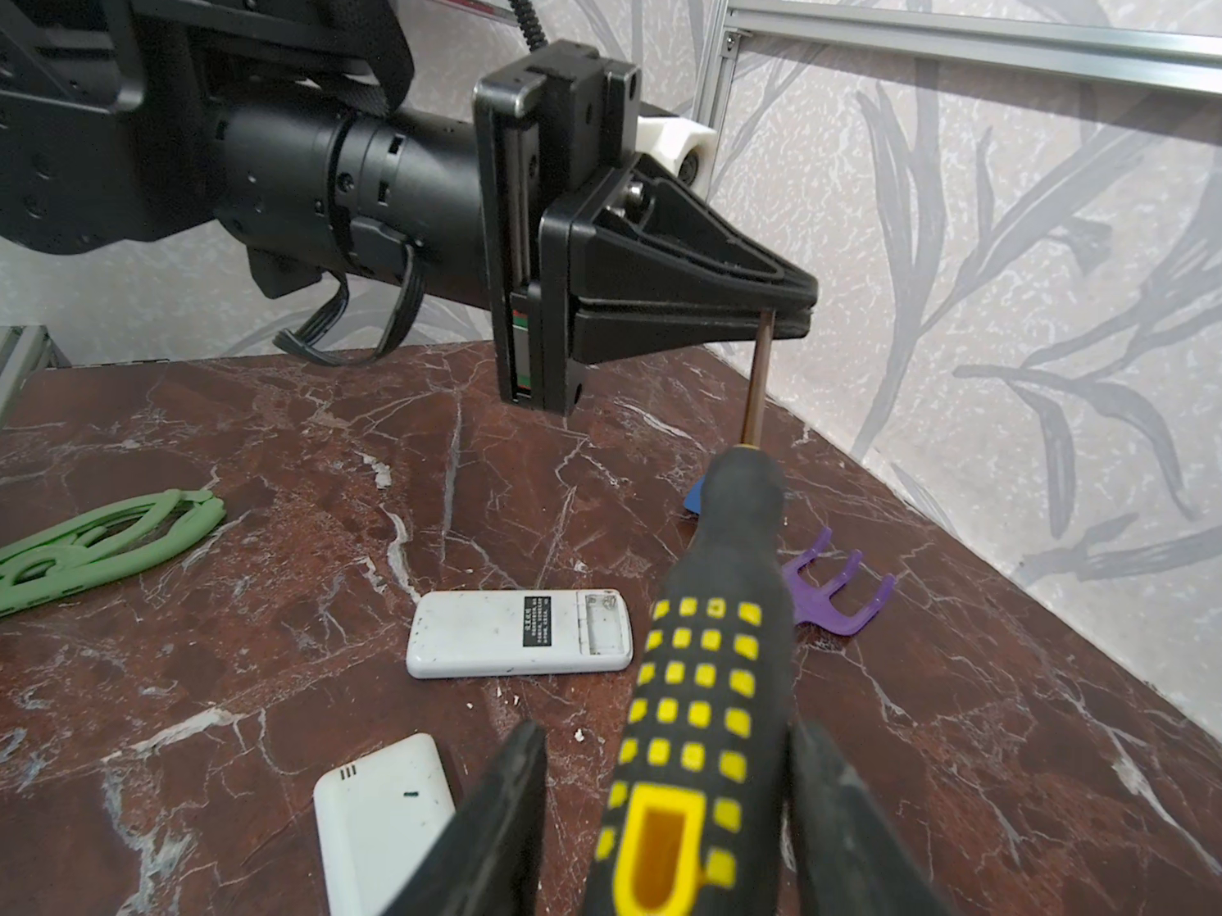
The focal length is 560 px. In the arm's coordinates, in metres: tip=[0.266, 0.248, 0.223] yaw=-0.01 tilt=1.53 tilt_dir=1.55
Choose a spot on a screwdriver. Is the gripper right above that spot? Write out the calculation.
Screwdriver: pixel (692, 818)
Going straight down, the gripper lands at: (651, 745)
Offset right in the image: about 0.002 m
Offset up in the image: about -0.019 m
Image right, in the arm's axes = (cos(yaw), sin(yaw)) = (cos(-0.01), sin(-0.01)) = (1.000, -0.010)
Image up, in the arm's axes = (-sin(yaw), cos(yaw)) = (0.010, 1.000)
Move = offset right * image right + offset up * image up = 0.002 * (1.000, -0.010) + (-0.019) * (0.010, 1.000) = (0.002, -0.019) m
Goal = tip + move = (0.266, 0.248) + (0.002, -0.019) = (0.268, 0.229) m
Length of the move = sqrt(0.002^2 + (-0.019)^2) = 0.019 m
Lined up (within 0.02 m)? 0.019 < 0.02, so yes
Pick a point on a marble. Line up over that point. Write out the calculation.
Marble: pixel (118, 736)
Going straight down, the gripper lands at: (651, 745)
Offset right in the image: about -0.223 m
Offset up in the image: about 0.112 m
Image right, in the arm's axes = (cos(yaw), sin(yaw)) = (cos(-0.01), sin(-0.01)) = (1.000, -0.010)
Image up, in the arm's axes = (-sin(yaw), cos(yaw)) = (0.010, 1.000)
Move = offset right * image right + offset up * image up = -0.223 * (1.000, -0.010) + 0.112 * (0.010, 1.000) = (-0.222, 0.114) m
Goal = tip + move = (0.266, 0.248) + (-0.222, 0.114) = (0.044, 0.362) m
Length of the move = sqrt((-0.222)^2 + 0.114^2) = 0.250 m
Lined up before the move (within 0.02 m)? 0.250 >= 0.02, so no
